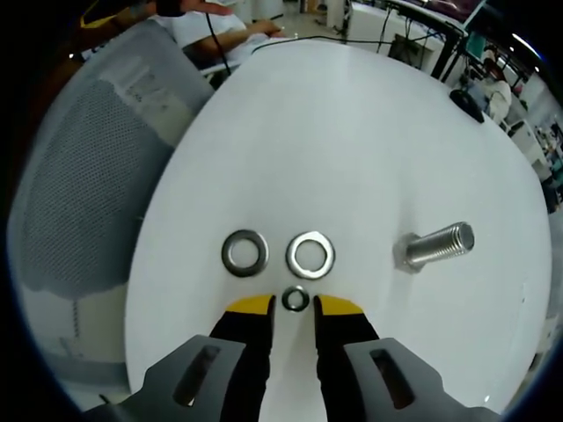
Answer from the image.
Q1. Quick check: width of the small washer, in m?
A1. about 0.019 m

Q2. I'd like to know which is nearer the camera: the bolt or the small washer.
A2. the bolt

